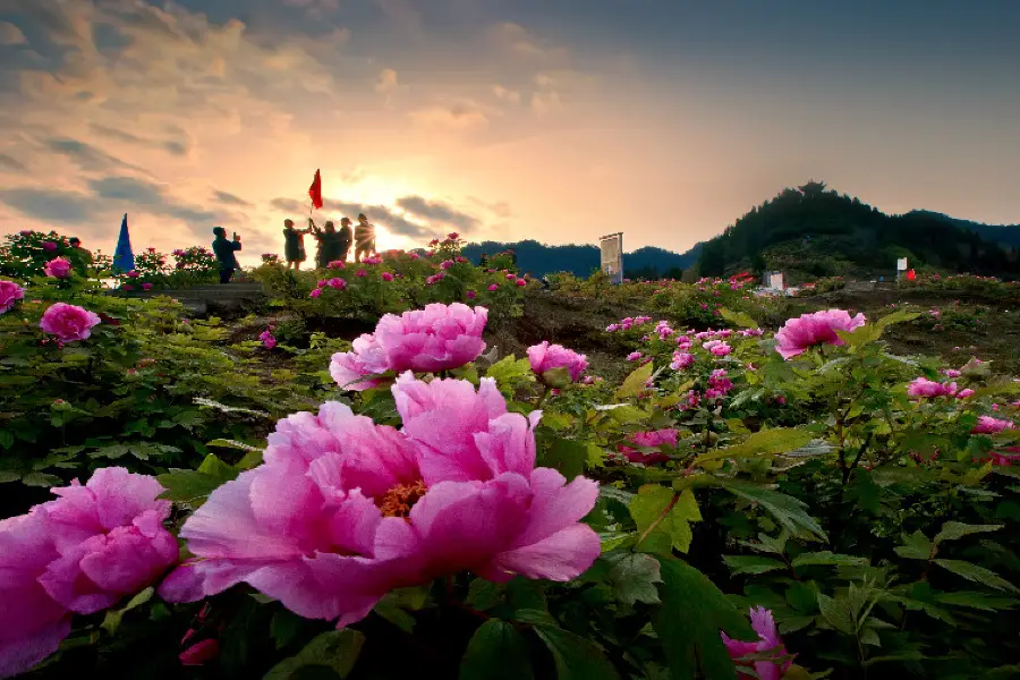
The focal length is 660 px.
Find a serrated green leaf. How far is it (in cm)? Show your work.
Location: (778, 508)
Opposite edges: (720, 478), (826, 537)
Apparent span = √((826 - 720)² + (537 - 478)²) = 121 px
Real span ≈ 7.5 cm
Depth = focal length × real span / apparent span = 660 × 7.5 / 121 = 40.9 cm
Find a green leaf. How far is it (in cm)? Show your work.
Location: (763, 444)
Opposite edges: (695, 460), (813, 434)
Apparent span = √((813 - 695)² + (460 - 434)²) = 121 px
Real span ≈ 8.2 cm
Depth = focal length × real span / apparent span = 660 × 8.2 / 121 = 44.7 cm
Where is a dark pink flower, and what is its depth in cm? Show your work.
Location: (389, 506)
Opposite edges: (185, 536), (593, 482)
Apparent span = √((593 - 185)² + (536 - 482)²) = 412 px
Real span ≈ 17.7 cm
Depth = focal length × real span / apparent span = 660 × 17.7 / 412 = 28.4 cm
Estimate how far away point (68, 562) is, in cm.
31.0
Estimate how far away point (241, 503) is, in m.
0.29
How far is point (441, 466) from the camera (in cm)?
29.4
